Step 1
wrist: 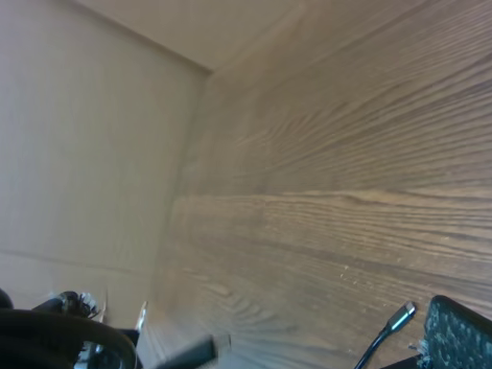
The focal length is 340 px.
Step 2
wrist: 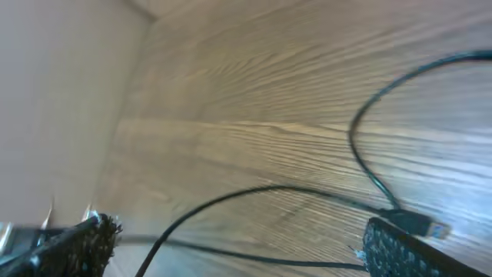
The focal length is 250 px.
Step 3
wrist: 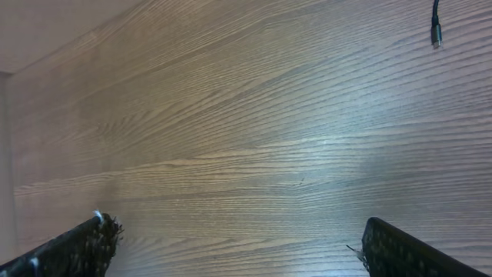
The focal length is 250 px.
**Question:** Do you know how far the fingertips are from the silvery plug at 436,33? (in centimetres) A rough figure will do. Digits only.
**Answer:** 39

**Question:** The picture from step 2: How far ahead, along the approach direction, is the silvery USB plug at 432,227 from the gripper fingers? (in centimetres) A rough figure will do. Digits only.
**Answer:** 9

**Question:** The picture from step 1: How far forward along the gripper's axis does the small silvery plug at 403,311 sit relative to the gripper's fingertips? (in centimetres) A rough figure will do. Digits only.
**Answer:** 15

